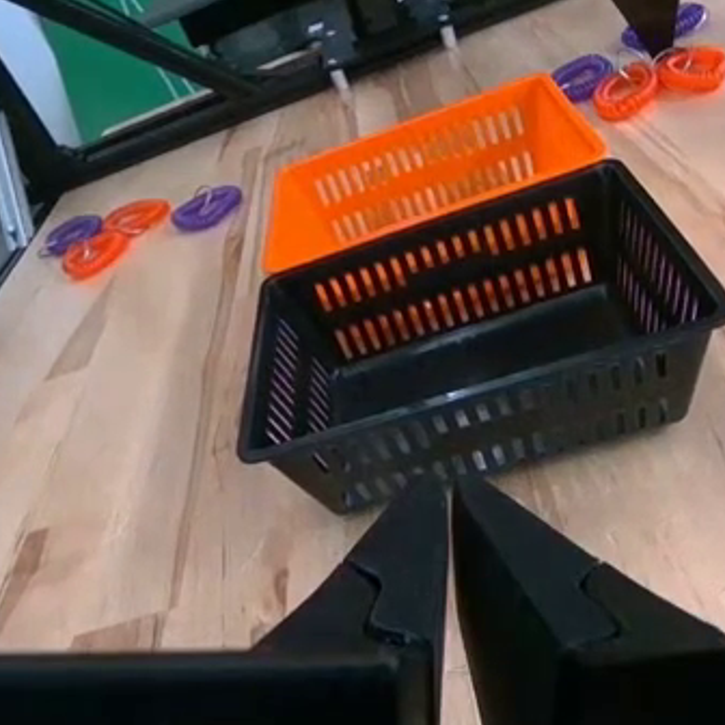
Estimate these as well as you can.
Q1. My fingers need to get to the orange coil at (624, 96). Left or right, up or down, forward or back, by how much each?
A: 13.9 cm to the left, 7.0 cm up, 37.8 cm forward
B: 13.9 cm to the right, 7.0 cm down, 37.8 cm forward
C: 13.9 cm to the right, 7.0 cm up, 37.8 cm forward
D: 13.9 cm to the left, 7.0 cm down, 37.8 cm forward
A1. C

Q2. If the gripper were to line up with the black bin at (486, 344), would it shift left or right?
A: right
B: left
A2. A

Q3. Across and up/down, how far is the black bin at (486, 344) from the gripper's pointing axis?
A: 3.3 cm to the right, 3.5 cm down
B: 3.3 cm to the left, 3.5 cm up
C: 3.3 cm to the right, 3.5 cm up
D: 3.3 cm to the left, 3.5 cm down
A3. A

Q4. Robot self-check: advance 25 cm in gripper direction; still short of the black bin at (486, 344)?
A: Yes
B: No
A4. B

